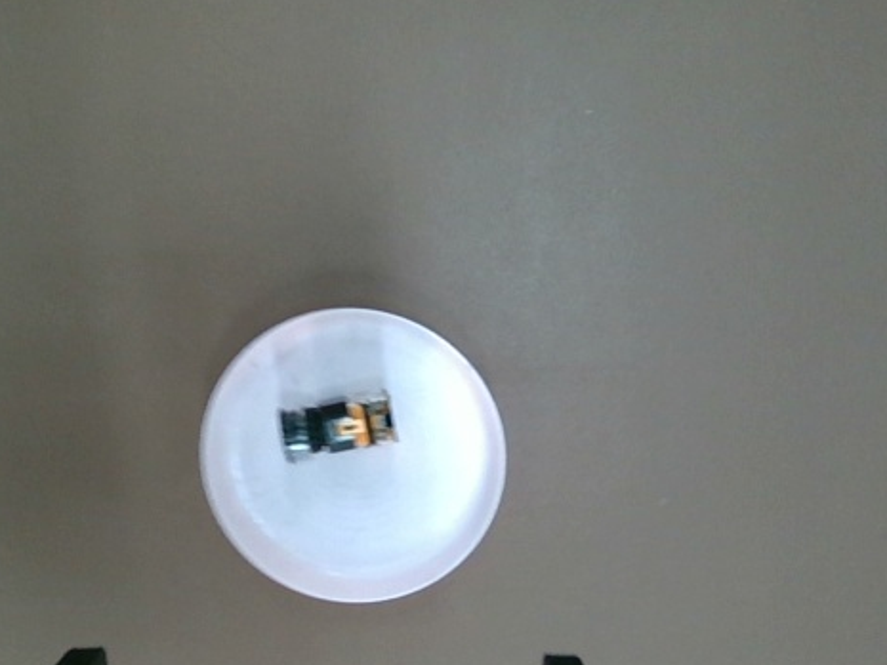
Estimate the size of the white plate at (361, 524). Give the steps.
Physical span ≈ 18.7 cm
Edges: (201, 455), (504, 455)
Apparent span = 504 - 201 = 303 px
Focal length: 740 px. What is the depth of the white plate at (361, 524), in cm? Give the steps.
Depth = focal length × physical span / apparent span = 740 × 18.7 / 303 = 45.7 cm
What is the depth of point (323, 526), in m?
0.474
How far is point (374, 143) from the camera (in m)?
0.436
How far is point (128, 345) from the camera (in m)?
0.466
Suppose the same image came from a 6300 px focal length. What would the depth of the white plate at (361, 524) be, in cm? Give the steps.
Depth = focal length × physical span / apparent span = 6300 × 18.7 / 303 = 388.8 cm
